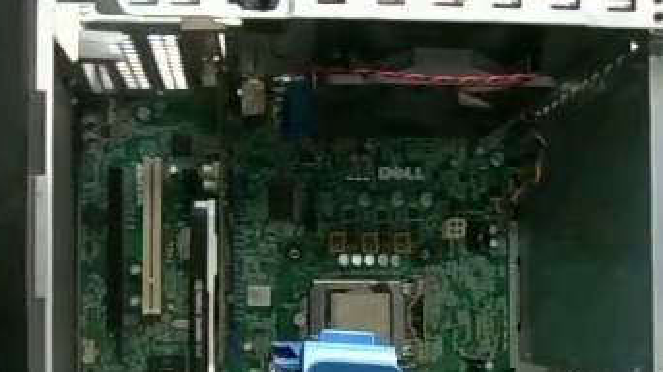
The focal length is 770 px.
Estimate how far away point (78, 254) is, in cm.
42.4
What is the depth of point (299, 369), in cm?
14.1
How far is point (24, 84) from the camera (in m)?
0.273
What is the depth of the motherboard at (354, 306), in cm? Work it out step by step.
Real span: about 24.2 cm
Endpoints: (80, 306), (508, 306)
Apparent span = 508 - 80 = 428 px
Depth = focal length * real span / apparent span = 770 * 24.2 / 428 = 43.5 cm
